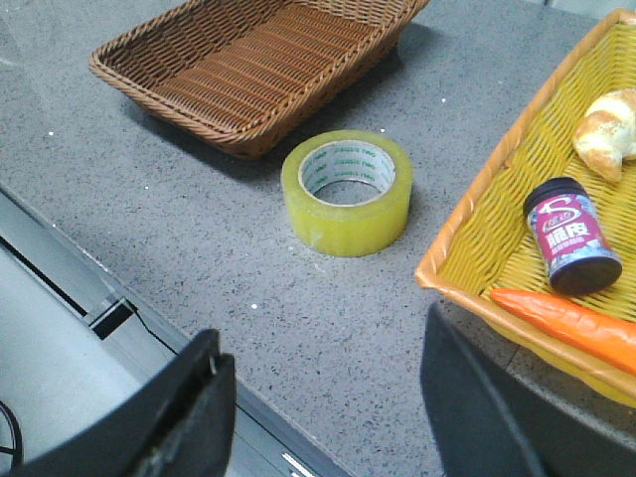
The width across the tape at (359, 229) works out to 103 millimetres.
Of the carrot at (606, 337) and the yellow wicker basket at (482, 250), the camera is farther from the yellow wicker basket.
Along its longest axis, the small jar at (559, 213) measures 87 millimetres.
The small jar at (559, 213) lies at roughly 361 millimetres from the camera.
